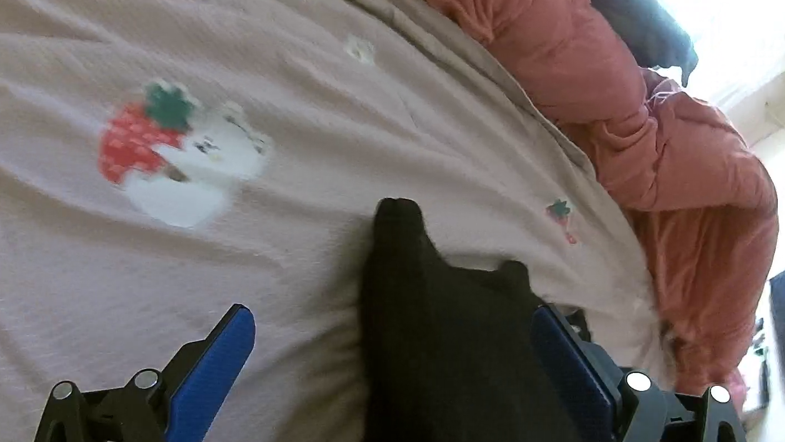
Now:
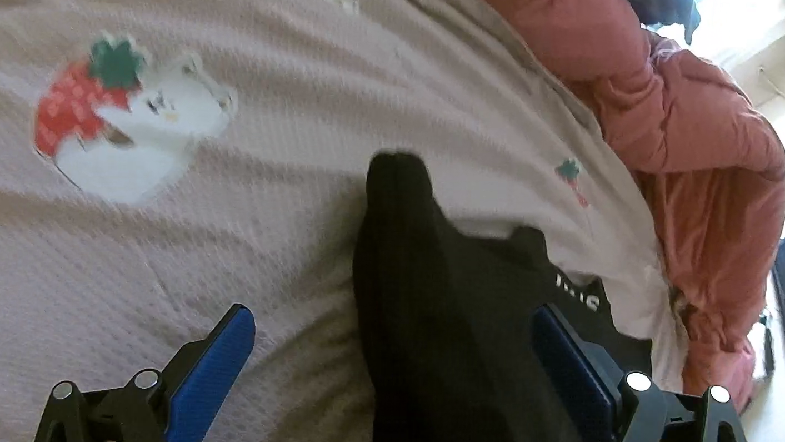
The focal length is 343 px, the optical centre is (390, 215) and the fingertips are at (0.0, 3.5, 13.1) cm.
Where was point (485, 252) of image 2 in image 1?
[472, 282]
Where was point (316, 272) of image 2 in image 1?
[331, 293]
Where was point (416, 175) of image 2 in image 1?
[412, 215]
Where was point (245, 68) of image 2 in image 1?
[277, 118]
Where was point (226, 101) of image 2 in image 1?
[262, 147]
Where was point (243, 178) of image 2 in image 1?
[277, 214]
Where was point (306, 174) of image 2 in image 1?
[326, 213]
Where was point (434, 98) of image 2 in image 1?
[438, 145]
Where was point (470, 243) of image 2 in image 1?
[458, 274]
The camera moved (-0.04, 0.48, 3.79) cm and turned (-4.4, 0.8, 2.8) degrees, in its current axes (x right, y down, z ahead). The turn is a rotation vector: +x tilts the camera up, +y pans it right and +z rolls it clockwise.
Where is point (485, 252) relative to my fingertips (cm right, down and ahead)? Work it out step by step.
In image 1: (472, 282)
Lens distortion: small
With the camera's turn undone = (472, 282) rotated by (4.4, -0.8, -2.8) degrees = (469, 251)
Shift in x = 469 - 485 = -16 px
Pixels from centre = 469 - 390 = 79 px
Depth = (focal length * move right - pixels from centre * move ahead) / shift = (343 * (-0.04) - 79 * 3.79) / (-16) = (-13.72 - 299.41) / (-16) = -313.13 / (-16) = 19.6 cm
Right of the camera ≈ 5.6 cm
Down from the camera ≈ 2.2 cm
Offset = (right, down, depth) - fingertips = (5.6, 2.2, 19.6) - (0.0, 3.5, 13.1) = (5.6, -1.3, 6.5) cm
Between the fingers? no
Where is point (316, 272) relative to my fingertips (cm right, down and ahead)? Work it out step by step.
In image 1: (331, 293)
Lens distortion: small
With the camera's turn undone = (331, 293) rotated by (4.4, -0.8, -2.8) degrees = (330, 269)
Shift in x = 330 - 316 = 14 px
Pixels from centre = 330 - 390 = -60 px
Depth = (focal length * move right - pixels from centre * move ahead) / shift = (343 * (-0.04) - (-60) * 3.79) / 14 = (-13.72 - (-227.4)) / 14 = 213.68 / 14 = 15.3 cm
Right of the camera = (x - centre x) * depth / focal length = (316 - 390) * 15.3 / 343 = -3.3 cm
Down from the camera = (y - centre y) * depth / focal length = (272 - 215) * 15.3 / 343 = 2.5 cm
Offset = (right, down, depth) - fingertips = (-3.3, 2.5, 15.3) - (0.0, 3.5, 13.1) = (-3.3, -1.0, 2.2) cm
Between the fingers? no
